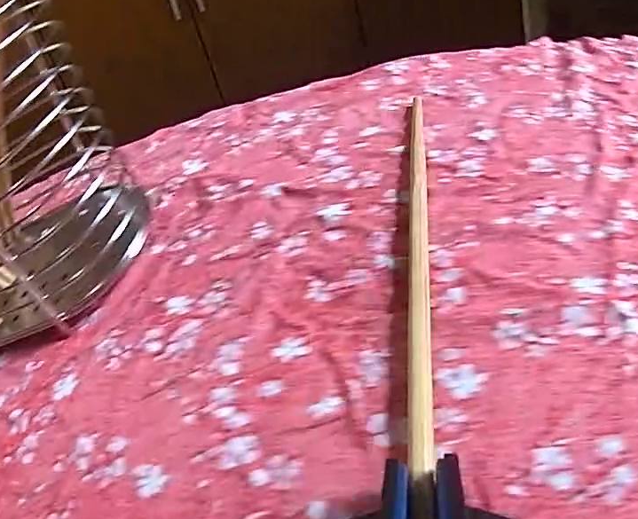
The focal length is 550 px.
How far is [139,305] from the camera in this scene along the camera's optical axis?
0.20 meters

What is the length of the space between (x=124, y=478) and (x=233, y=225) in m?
0.11

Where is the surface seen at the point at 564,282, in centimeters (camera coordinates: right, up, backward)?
(7.5, -0.6, -15.6)

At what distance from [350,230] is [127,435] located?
104 mm

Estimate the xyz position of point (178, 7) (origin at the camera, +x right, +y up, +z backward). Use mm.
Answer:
(-346, 592, -1158)

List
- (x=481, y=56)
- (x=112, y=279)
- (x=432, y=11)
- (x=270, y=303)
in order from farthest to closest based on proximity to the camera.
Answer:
(x=432, y=11)
(x=481, y=56)
(x=112, y=279)
(x=270, y=303)

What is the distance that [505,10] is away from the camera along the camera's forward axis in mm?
1221

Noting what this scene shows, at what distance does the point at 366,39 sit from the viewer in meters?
1.27

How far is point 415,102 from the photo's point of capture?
0.840 ft

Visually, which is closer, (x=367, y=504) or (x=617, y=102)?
(x=367, y=504)

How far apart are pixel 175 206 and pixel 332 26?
113.0cm

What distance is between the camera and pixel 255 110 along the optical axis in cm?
29.6

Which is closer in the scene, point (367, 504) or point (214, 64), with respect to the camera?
point (367, 504)

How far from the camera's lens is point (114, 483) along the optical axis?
0.476ft

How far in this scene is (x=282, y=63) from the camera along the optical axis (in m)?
1.29

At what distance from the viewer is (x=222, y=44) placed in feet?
4.06

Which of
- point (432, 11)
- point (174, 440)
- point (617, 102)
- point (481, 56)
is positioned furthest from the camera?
point (432, 11)

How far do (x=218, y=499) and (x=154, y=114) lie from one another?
4.409 feet

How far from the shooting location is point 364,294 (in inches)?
6.78

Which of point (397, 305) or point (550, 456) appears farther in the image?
point (397, 305)

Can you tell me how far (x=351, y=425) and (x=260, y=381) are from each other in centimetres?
3.3

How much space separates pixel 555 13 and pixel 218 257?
1.07m

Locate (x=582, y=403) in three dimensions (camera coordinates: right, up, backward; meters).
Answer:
(0.066, -0.036, -0.123)
